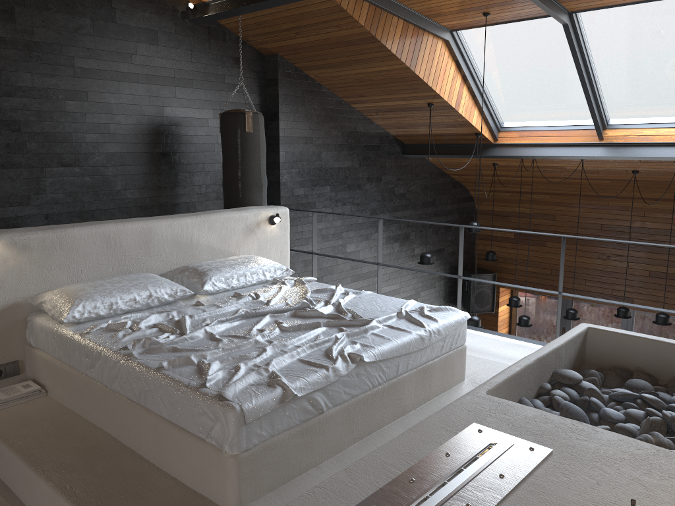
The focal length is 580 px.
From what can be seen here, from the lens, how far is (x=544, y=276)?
957 centimetres

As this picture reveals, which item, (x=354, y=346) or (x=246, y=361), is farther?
(x=354, y=346)

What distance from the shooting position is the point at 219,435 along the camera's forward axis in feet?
7.46

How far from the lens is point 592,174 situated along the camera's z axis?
7717mm

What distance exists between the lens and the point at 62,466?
2586mm

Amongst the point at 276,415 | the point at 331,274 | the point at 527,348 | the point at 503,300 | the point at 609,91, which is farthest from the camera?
the point at 503,300

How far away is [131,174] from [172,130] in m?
0.64

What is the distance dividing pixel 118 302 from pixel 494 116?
5484 mm

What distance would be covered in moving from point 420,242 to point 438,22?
3.66m

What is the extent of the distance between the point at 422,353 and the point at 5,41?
3995mm

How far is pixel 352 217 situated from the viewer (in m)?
7.72

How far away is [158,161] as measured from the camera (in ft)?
18.7

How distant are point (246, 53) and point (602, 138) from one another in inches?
162

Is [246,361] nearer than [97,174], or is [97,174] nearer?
[246,361]

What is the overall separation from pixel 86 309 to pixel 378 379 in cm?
168

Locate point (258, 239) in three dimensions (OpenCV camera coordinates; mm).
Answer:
(-644, -101, 4780)

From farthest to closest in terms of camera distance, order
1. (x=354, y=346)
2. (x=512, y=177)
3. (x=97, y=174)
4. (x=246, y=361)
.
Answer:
1. (x=512, y=177)
2. (x=97, y=174)
3. (x=354, y=346)
4. (x=246, y=361)

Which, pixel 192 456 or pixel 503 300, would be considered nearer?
pixel 192 456

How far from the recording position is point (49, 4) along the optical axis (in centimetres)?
476

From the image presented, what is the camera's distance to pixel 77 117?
5044 mm

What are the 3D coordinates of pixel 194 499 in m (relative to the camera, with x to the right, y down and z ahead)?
(-0.57, 0.99, 2.35)

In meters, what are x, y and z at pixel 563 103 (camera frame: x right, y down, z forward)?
(2.61, -1.71, 6.73)

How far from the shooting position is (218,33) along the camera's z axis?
239 inches
